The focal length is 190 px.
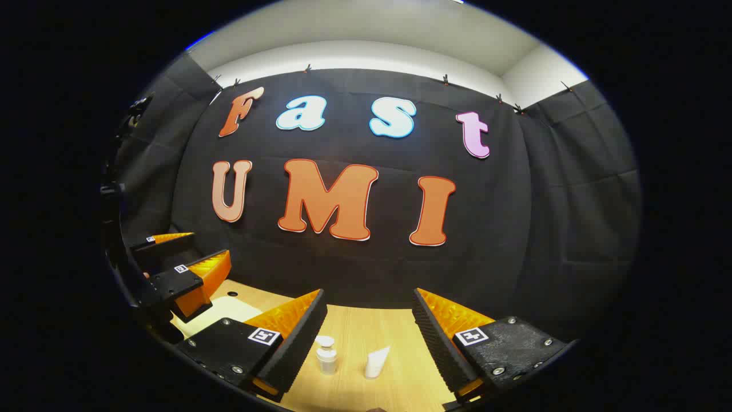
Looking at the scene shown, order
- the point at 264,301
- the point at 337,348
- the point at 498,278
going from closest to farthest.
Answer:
the point at 337,348 < the point at 264,301 < the point at 498,278

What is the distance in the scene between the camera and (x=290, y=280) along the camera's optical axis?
0.637 metres

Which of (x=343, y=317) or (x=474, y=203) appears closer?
(x=343, y=317)

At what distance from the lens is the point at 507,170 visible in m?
0.640

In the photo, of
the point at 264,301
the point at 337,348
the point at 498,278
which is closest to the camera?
the point at 337,348

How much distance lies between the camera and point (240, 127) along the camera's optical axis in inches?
22.96

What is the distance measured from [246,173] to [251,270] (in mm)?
458

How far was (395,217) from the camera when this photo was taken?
0.625 meters

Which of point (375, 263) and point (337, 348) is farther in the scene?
point (375, 263)

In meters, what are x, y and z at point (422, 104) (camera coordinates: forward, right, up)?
(0.612, 0.223, 0.503)

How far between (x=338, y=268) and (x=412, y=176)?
0.458 meters

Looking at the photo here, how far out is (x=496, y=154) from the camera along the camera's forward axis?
63.5cm

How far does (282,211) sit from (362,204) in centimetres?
28.6

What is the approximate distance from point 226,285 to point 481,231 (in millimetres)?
1147

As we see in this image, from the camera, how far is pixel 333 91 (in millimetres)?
600

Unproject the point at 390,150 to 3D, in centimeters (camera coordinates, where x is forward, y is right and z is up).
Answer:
(61.4, 7.5, 24.5)

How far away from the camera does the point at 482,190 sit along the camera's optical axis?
64.0 cm

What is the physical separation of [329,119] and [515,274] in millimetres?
1188

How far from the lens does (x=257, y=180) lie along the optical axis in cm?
59.3

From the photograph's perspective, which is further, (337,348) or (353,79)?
(353,79)

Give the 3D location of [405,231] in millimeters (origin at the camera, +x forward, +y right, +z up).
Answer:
(631, 129, -78)

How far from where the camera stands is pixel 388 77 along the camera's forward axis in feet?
1.973

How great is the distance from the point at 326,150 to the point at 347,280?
54.2cm
